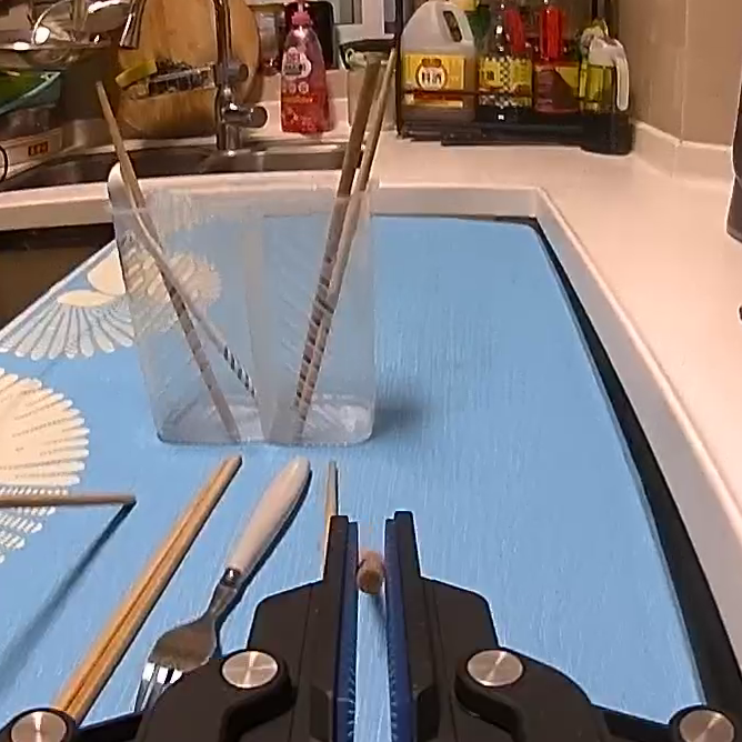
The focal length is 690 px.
Prompt: Is the strip of image to the left of the container seen at (242,248) wider than the strip to its right?
Response: no

Prompt: With col = 1 - int(2 * x / width), which index would the container seen at (242,248) get, column 1 or column 0?
Response: column 1

